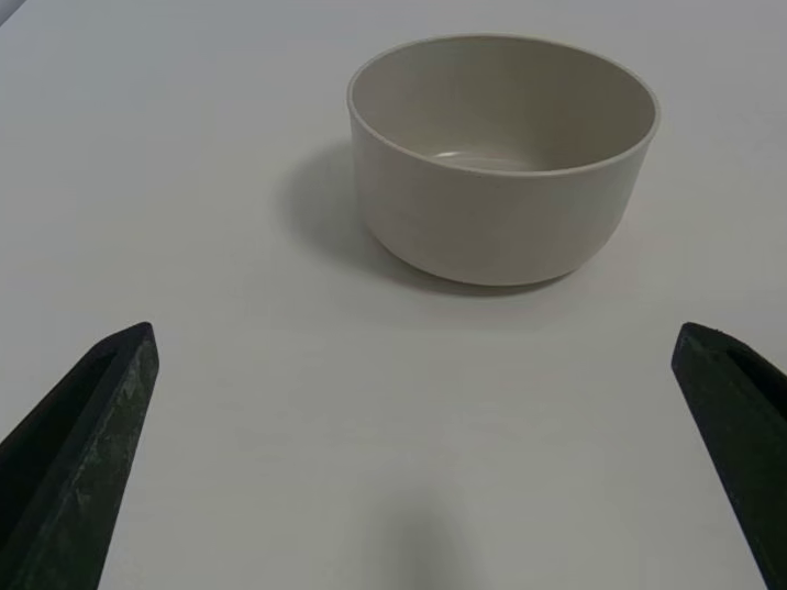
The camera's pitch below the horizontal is 40 degrees.
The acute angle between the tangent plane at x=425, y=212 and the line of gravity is 4 degrees.
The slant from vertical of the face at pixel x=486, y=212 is 3 degrees.
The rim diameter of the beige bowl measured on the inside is 10.2cm.
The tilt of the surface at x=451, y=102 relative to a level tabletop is 78 degrees.
